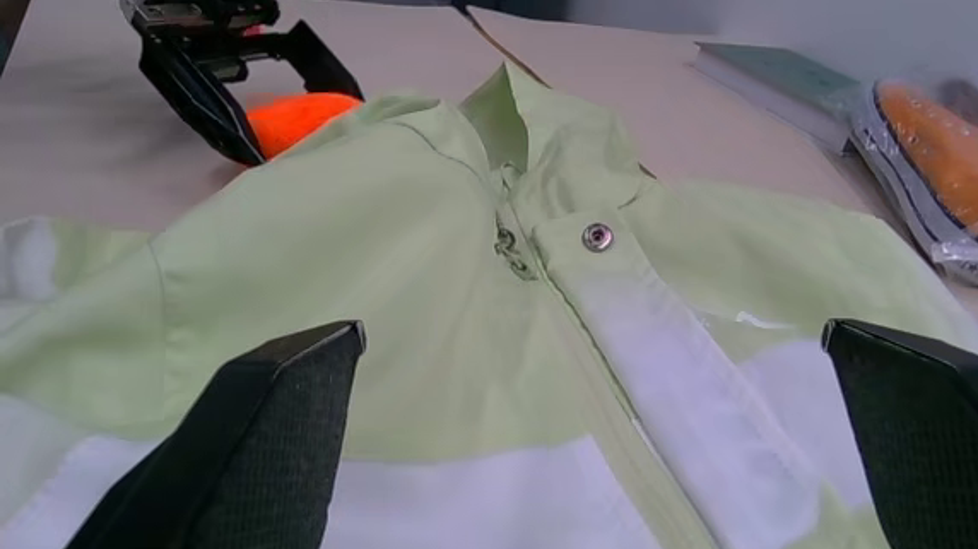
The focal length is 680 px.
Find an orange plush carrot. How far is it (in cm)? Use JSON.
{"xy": [282, 122], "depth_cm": 32.6}
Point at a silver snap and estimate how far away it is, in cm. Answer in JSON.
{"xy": [599, 236], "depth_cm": 34.2}
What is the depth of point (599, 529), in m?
0.196
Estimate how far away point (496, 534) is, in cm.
18.8
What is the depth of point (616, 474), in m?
0.217
